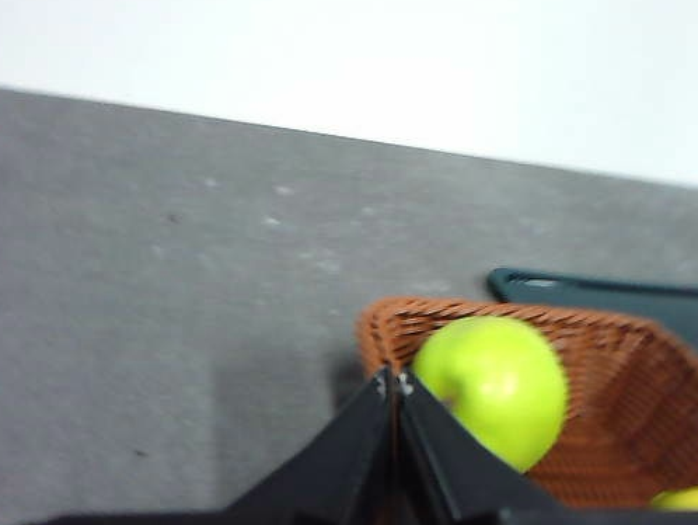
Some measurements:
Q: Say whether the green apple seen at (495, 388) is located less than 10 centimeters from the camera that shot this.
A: no
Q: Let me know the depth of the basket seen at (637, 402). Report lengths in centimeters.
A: 35.6 centimeters
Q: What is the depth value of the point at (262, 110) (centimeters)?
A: 76.2 centimeters
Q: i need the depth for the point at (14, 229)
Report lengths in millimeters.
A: 444 millimeters
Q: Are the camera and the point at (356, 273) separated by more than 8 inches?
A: yes
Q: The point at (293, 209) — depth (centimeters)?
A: 57.3 centimeters
